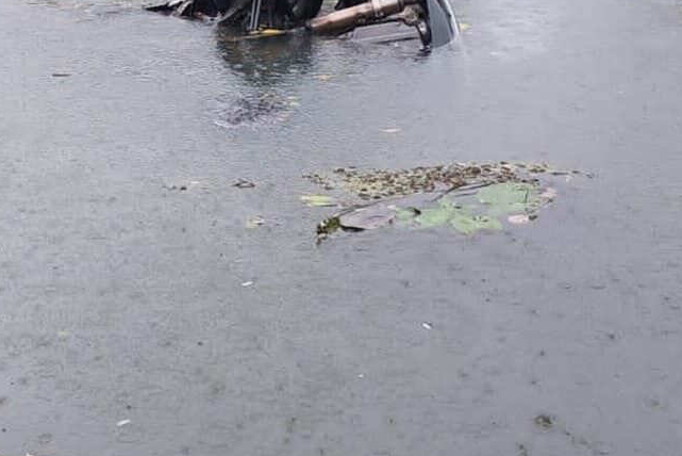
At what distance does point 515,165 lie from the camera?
25.2 ft

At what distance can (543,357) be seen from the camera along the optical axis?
220 inches

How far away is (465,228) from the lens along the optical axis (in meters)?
6.75

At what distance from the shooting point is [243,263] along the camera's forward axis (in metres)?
6.39

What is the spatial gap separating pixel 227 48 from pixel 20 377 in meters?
5.04

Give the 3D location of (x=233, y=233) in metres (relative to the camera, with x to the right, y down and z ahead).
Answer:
(-0.50, 0.03, 6.71)

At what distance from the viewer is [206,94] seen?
9001 mm

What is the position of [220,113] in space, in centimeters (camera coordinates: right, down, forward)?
(-71, -68, 861)

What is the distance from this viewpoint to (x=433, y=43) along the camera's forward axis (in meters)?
10.2

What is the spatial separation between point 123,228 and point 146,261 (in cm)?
41

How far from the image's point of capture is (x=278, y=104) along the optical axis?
8.80 meters

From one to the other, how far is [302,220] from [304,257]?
0.46 meters

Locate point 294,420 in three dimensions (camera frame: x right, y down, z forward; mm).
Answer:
(-164, 666, 5101)

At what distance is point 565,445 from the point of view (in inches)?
195

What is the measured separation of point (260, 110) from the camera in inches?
342
